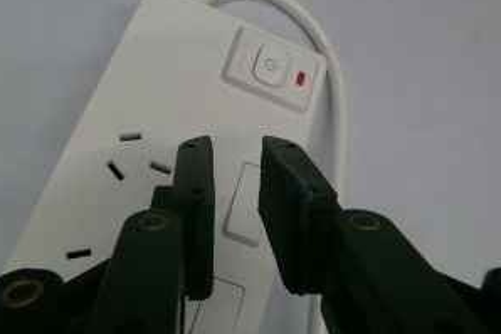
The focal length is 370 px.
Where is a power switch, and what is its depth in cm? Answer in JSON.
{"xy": [273, 59], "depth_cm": 15.3}
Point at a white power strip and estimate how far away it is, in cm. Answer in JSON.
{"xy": [205, 76], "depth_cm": 14.7}
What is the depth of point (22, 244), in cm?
11.7
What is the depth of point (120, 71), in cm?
14.0
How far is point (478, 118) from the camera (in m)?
0.203
